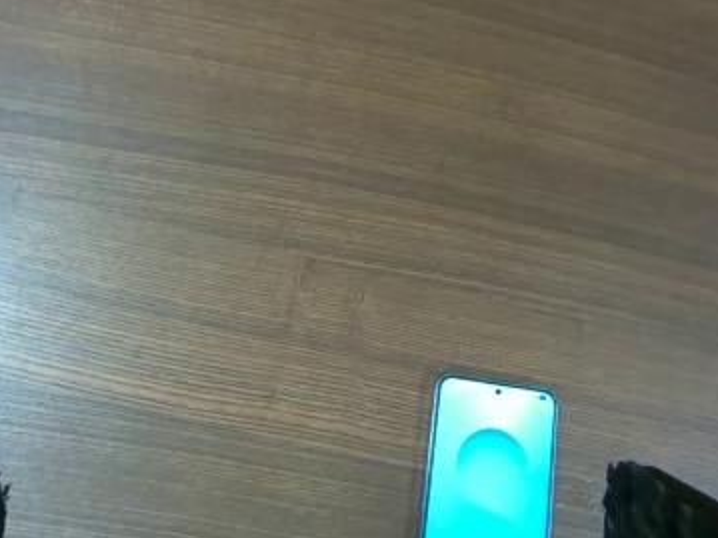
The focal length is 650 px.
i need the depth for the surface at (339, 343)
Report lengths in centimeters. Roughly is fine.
37 centimetres
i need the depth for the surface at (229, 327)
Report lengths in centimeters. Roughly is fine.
36 centimetres
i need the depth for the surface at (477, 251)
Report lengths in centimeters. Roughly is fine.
40 centimetres
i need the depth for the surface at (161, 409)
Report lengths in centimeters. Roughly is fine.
34 centimetres
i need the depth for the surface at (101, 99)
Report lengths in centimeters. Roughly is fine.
38 centimetres
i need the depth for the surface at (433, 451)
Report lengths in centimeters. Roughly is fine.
36 centimetres
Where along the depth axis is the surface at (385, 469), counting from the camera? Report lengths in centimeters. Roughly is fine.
36 centimetres
